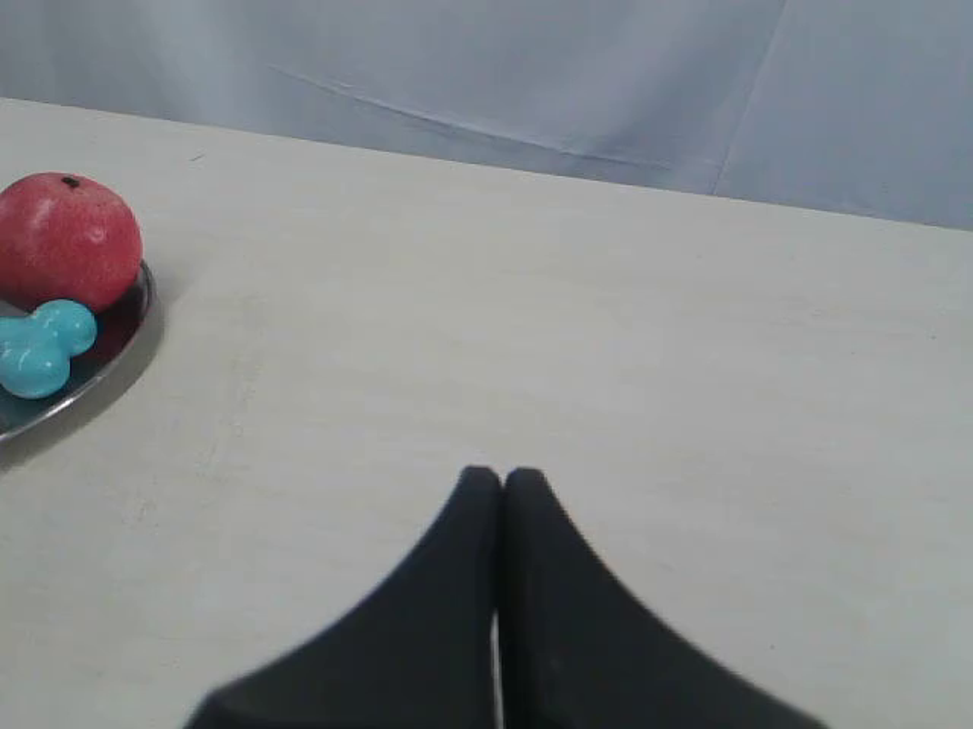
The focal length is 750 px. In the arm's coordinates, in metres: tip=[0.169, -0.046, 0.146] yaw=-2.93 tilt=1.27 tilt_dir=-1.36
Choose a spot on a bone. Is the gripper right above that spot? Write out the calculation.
Bone: at (38, 354)
Spot straight below the gripper: below the picture
Gap right in the picture ≈ -0.208 m
Gap up in the picture ≈ 0.203 m
Picture right, in the arm's axes = (cos(yaw), sin(yaw)) = (cos(-2.93), sin(-2.93)) = (-0.978, -0.210)
Picture up, in the arm's axes = (-sin(yaw), cos(yaw)) = (0.210, -0.978)
Move = gap right * picture right + gap up * picture up = -0.208 * (-0.978, -0.210) + 0.203 * (0.210, -0.978) = (0.246, -0.155) m
New position = tip + move = (0.169, -0.046) + (0.246, -0.155) = (0.415, -0.201) m
Length of the move = sqrt(0.246^2 + (-0.155)^2) = 0.291 m
Lined up (within 0.02 m)? 0.291 >= 0.02, so no
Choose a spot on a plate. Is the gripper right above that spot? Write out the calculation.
Plate: at (90, 380)
Spot straight below the gripper: below the picture
Gap right in the picture ≈ -0.192 m
Gap up in the picture ≈ 0.208 m
Picture right, in the arm's axes = (cos(yaw), sin(yaw)) = (cos(-2.93), sin(-2.93)) = (-0.978, -0.210)
Picture up, in the arm's axes = (-sin(yaw), cos(yaw)) = (0.210, -0.978)
Move = gap right * picture right + gap up * picture up = -0.192 * (-0.978, -0.210) + 0.208 * (0.210, -0.978) = (0.231, -0.163) m
New position = tip + move = (0.169, -0.046) + (0.231, -0.163) = (0.400, -0.209) m
Length of the move = sqrt(0.231^2 + (-0.163)^2) = 0.283 m
Lined up (within 0.02 m)? 0.283 >= 0.02, so no
